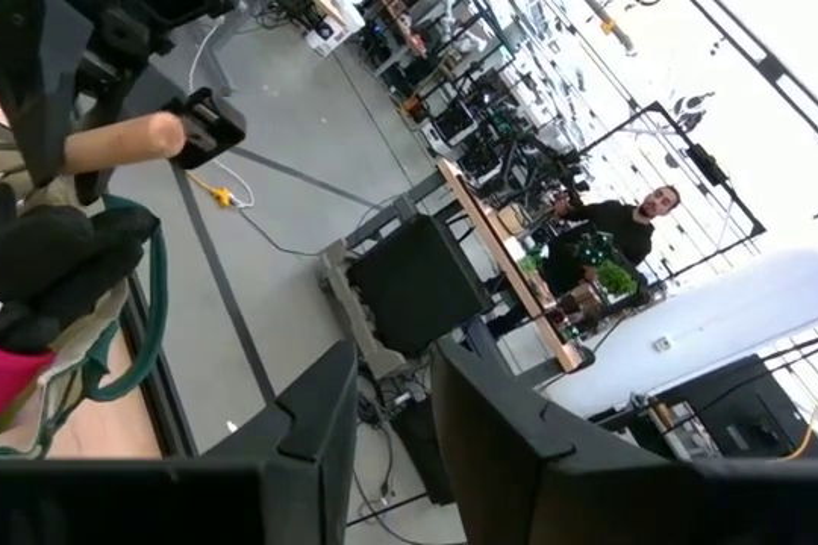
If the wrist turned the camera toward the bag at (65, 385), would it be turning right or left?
Left

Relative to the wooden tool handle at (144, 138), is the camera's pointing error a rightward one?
Yes

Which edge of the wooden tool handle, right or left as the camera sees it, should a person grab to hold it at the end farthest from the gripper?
Left

